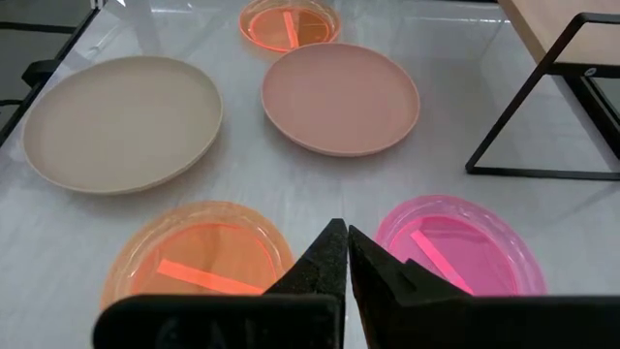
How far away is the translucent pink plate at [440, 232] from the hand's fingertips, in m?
0.234 meters.

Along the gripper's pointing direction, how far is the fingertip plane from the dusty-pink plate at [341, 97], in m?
0.317 meters.

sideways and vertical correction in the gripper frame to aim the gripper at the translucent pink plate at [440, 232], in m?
Right: 0.116 meters, down: 0.104 meters.

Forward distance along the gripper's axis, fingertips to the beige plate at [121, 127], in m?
0.247 meters.

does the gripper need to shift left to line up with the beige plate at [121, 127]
Yes.

